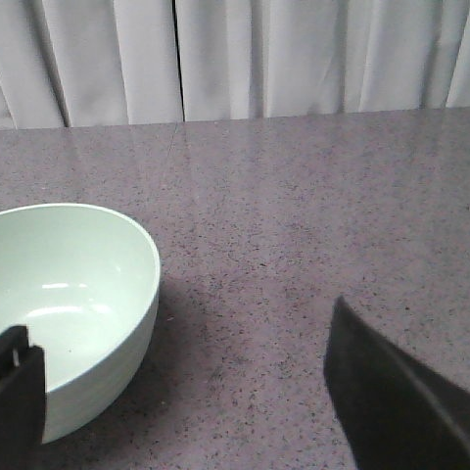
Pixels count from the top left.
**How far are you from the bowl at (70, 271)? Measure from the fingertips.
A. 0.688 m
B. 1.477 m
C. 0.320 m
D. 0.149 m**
C

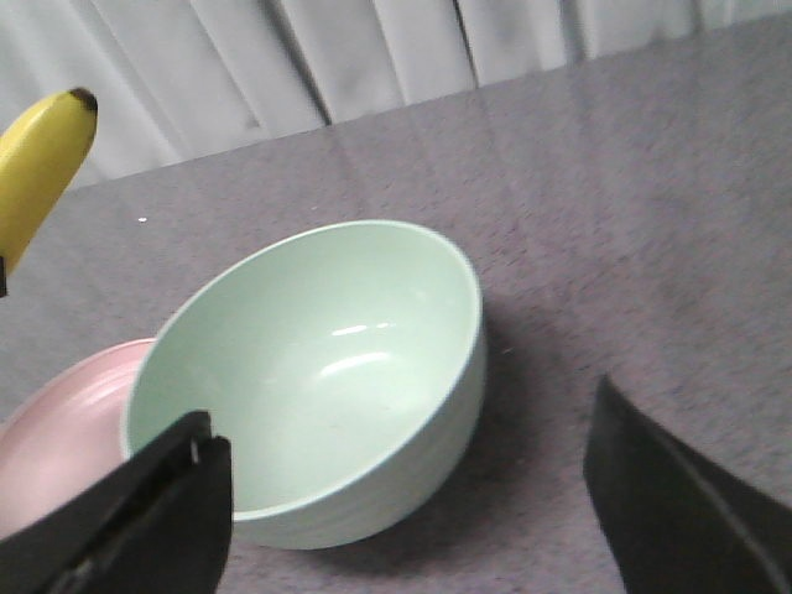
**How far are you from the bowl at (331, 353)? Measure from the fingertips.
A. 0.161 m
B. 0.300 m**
B

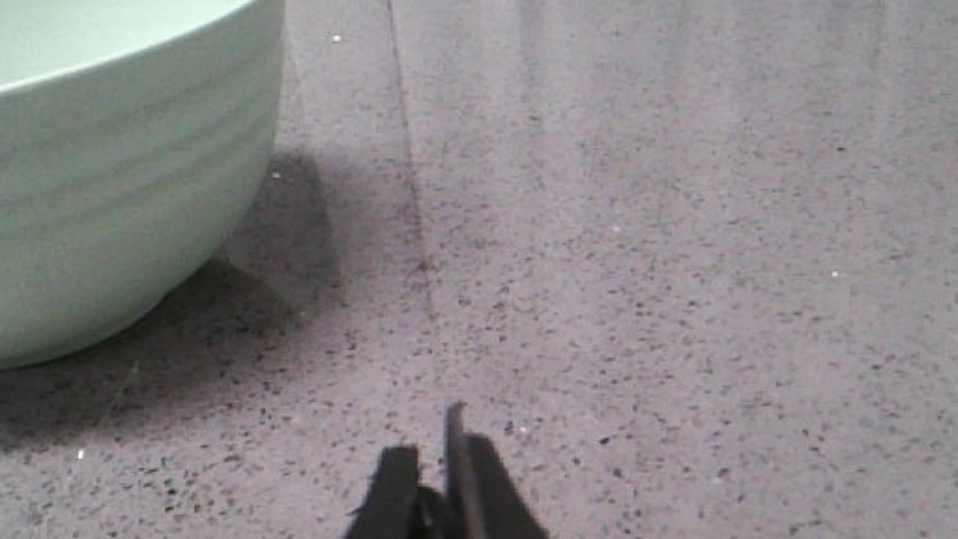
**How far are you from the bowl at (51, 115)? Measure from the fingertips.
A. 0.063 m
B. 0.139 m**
B

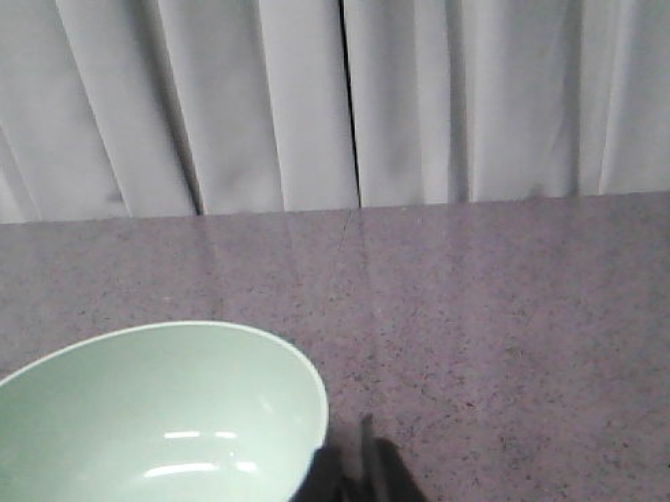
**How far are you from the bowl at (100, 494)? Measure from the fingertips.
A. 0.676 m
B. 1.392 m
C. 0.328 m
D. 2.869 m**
C

